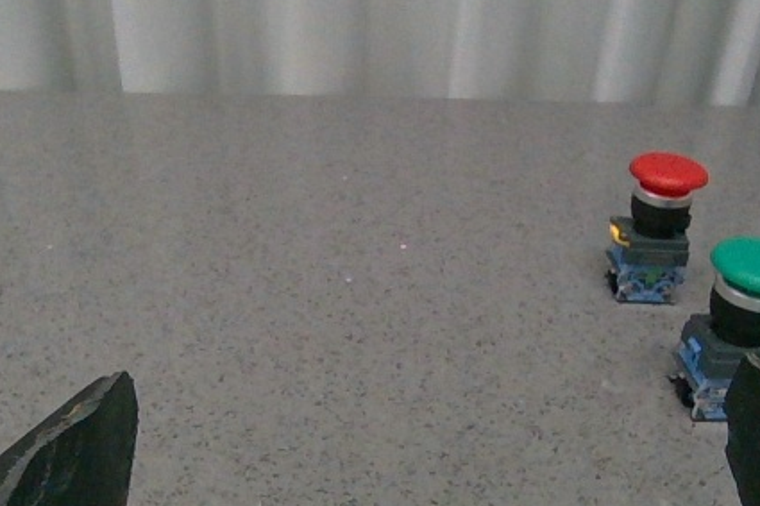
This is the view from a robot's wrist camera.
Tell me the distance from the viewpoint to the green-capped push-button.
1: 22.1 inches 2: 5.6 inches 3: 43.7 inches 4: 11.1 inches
4
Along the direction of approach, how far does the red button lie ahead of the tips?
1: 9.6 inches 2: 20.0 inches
1
